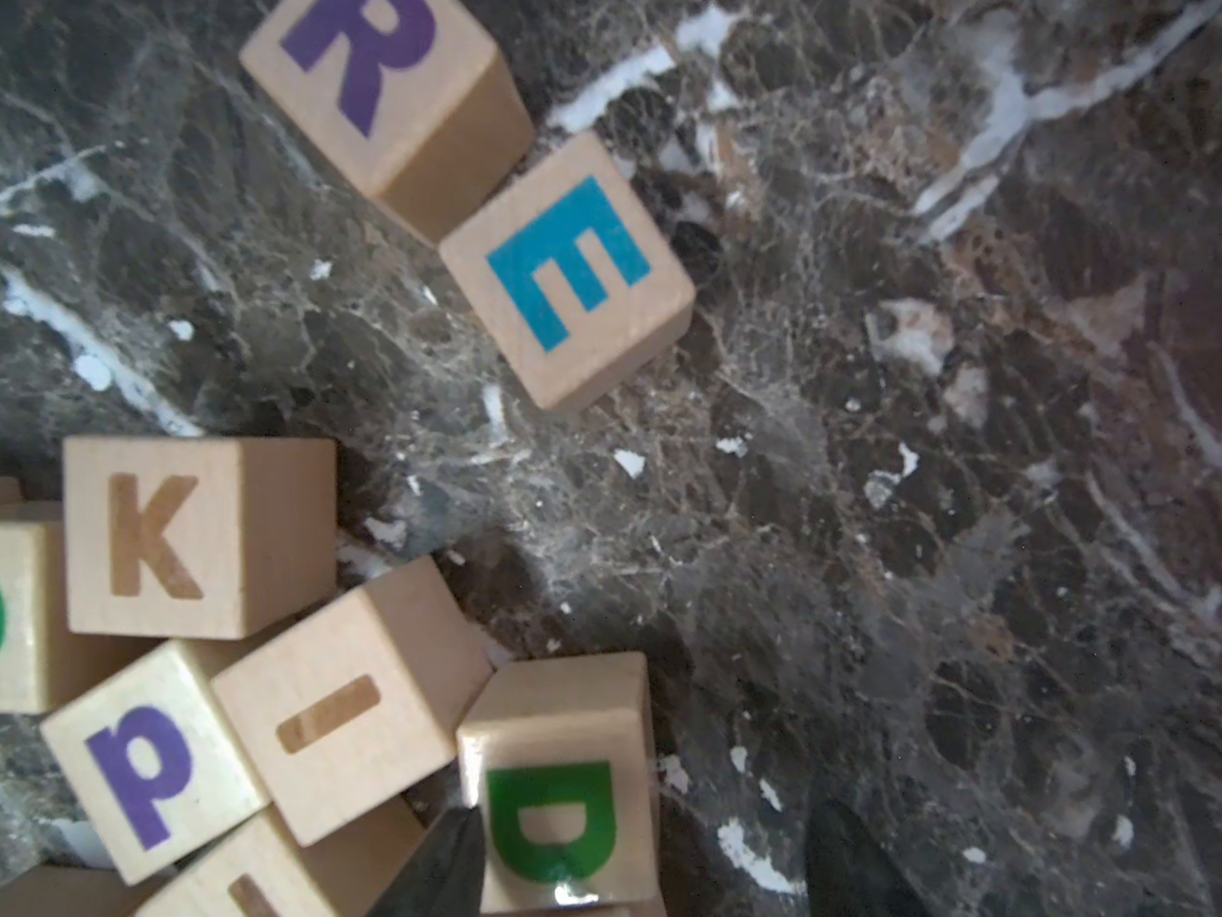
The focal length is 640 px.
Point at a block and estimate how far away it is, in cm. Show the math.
Location: (373, 60)
Opposite edges: (321, 152), (466, 11)
Size in the image = √((466 - 321)² + (152 - 11)²) = 202 px
Actual size ≈ 2.9 cm
Depth = focal length · actual size / size in the image = 640 · 2.9 / 202 = 9.2 cm
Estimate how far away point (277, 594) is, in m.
0.11
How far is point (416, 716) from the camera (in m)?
0.10
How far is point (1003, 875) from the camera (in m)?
0.13
